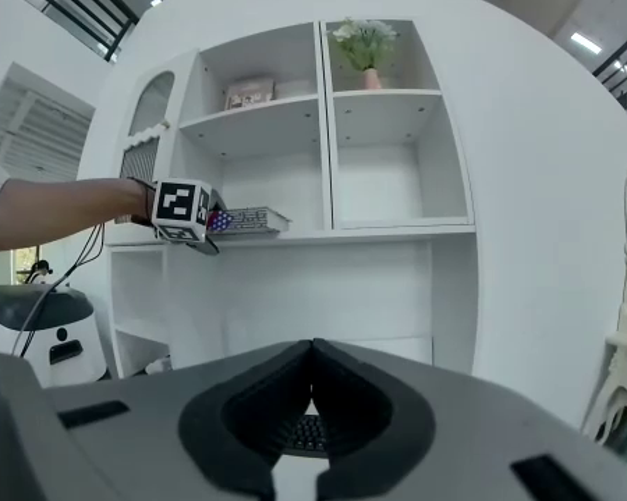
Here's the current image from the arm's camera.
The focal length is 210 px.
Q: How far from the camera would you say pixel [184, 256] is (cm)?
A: Approx. 50.5 cm.
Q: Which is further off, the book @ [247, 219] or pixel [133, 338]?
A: Pixel [133, 338].
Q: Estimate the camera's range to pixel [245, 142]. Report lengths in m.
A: Approx. 0.577 m.
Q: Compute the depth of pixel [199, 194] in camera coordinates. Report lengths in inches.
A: Approx. 10.1 in.
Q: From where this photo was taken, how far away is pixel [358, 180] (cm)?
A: Approx. 62.1 cm.
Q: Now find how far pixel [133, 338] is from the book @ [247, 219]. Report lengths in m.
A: Approx. 0.623 m.
